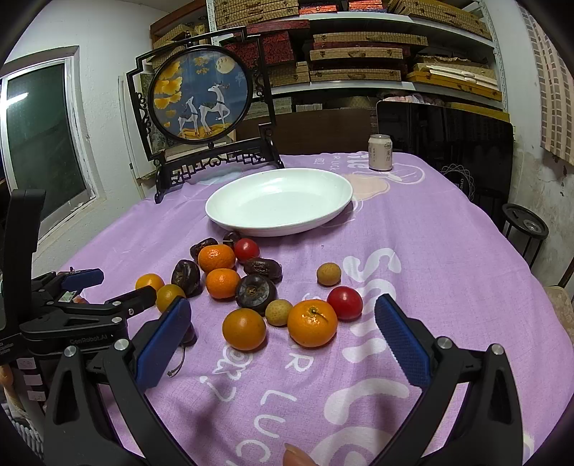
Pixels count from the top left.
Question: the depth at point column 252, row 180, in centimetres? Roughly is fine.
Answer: 47 centimetres

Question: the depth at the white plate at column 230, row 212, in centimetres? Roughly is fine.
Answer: 39 centimetres

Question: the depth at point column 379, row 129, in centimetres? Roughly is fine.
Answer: 100 centimetres

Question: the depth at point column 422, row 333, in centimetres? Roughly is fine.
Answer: 7 centimetres

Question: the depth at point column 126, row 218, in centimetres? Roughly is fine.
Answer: 49 centimetres

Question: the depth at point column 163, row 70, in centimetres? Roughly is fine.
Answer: 42 centimetres

